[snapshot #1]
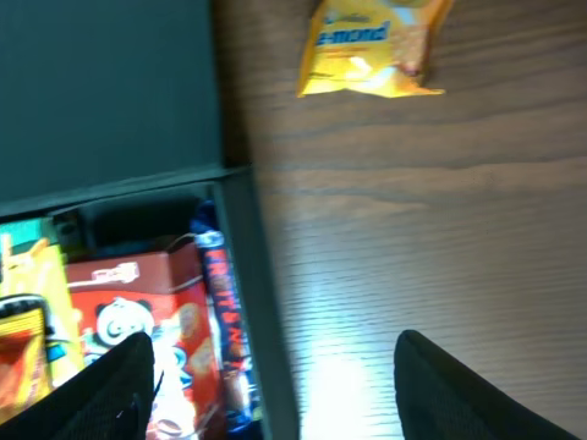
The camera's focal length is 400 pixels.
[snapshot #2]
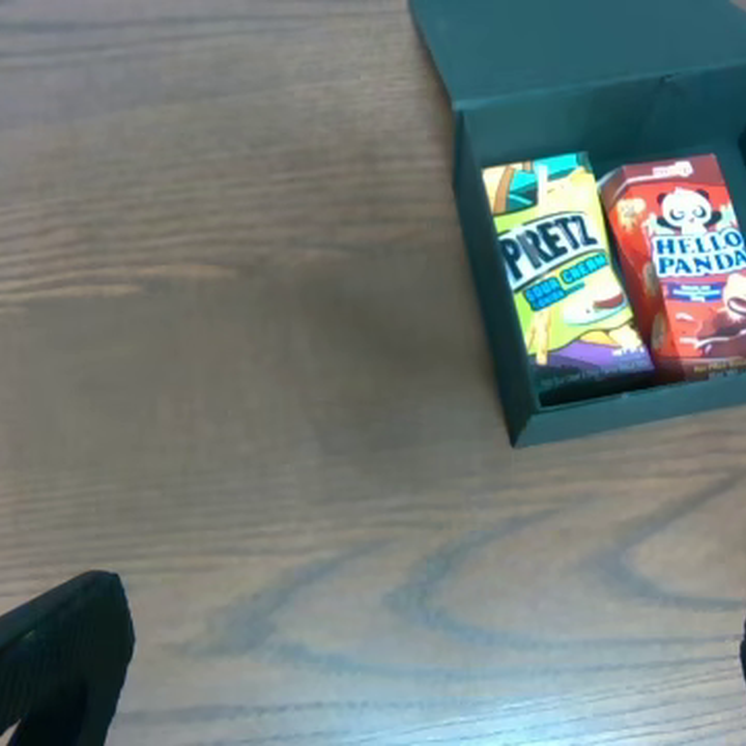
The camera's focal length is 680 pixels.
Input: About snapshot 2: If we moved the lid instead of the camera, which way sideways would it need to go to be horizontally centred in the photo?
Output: left
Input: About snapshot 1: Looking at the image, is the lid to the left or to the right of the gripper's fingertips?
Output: left
